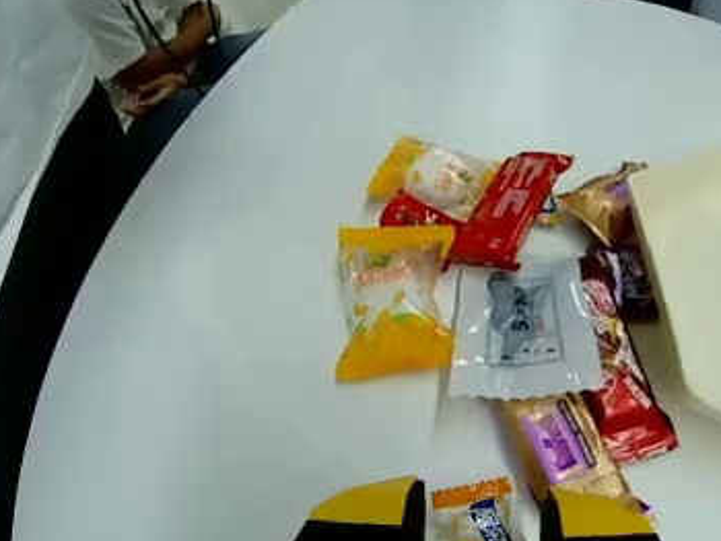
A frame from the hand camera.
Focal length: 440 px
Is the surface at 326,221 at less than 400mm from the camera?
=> Yes
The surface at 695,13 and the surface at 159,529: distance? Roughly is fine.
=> ~2831mm
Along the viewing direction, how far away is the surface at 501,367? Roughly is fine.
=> ~147mm
